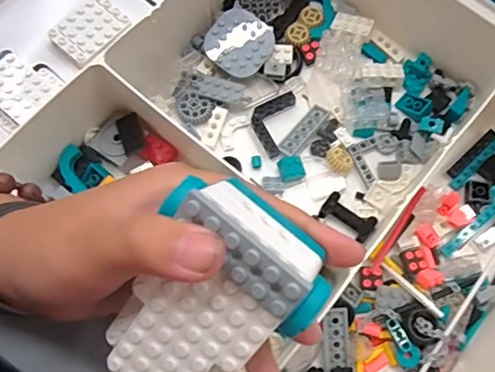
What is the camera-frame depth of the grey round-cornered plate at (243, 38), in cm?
37.4
